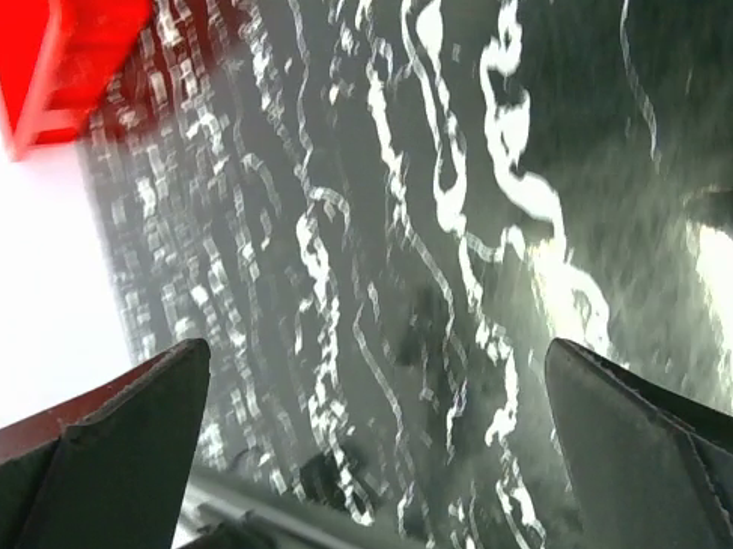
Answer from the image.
What's the range from the camera to pixel (21, 391) in millimetres?
Answer: 771 millimetres
At what distance from the camera does pixel (283, 202) appear in millimetres?
Answer: 384 millimetres
Which of pixel (577, 139) and pixel (212, 435) is at the greater distance from the camera?
Answer: pixel (212, 435)
Looking at this photo, what's the depth of pixel (280, 516) in millimetres?
Answer: 502 millimetres
Which sits closer to the camera, pixel (404, 32) or pixel (291, 220), in this frame?
Answer: pixel (404, 32)
Measure how far pixel (212, 435) and pixel (291, 220) are from each other. Report lengths in millimetres.
Answer: 316 millimetres
Measure pixel (283, 202) to pixel (21, 391), straight line. Report lengths in millimetres.
Answer: 587 millimetres
